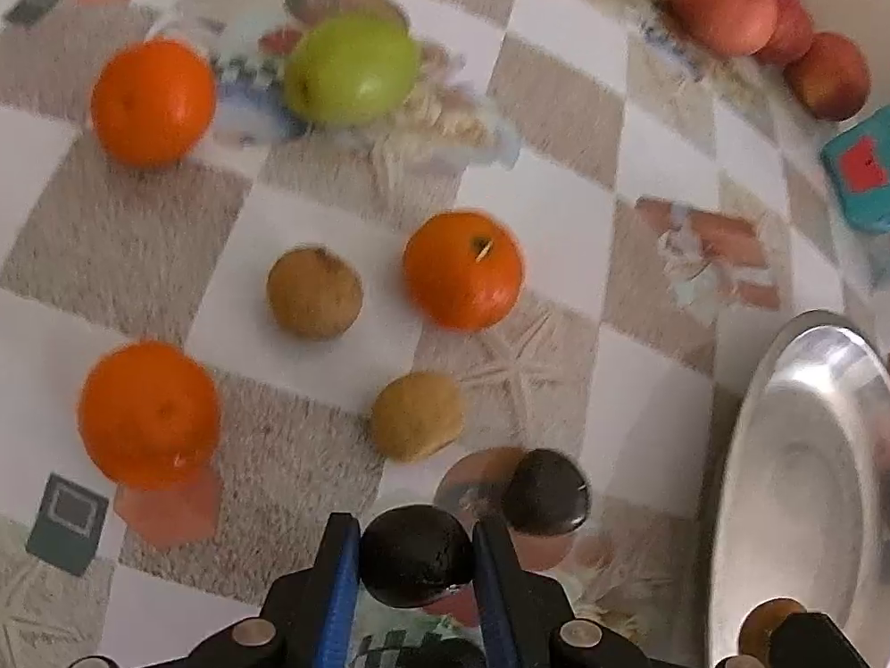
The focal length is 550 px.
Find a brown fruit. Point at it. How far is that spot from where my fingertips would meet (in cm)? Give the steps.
Where the fingertips would meet: at (408, 526), depth ≈ 13.1 cm
Brown fruit: at (312, 289), depth ≈ 14.2 cm
Ahead = object depth - fingertip depth = 14.2 - 13.1 = 1.1 cm
Right of the fingertips ≈ -2.5 cm
Down from the fingertips ≈ -5.9 cm
Straight-line distance = sqrt(ahead^2 + right^2 + down^2) = sqrt(1.1^2 + (-2.5)^2 + (-5.9)^2) = 6.5 cm
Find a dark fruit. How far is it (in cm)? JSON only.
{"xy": [417, 555], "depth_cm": 11.4}
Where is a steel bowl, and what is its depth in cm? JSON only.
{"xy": [819, 511], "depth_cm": 23.3}
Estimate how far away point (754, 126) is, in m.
0.273
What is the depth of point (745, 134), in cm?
26.6
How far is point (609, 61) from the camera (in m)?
0.231
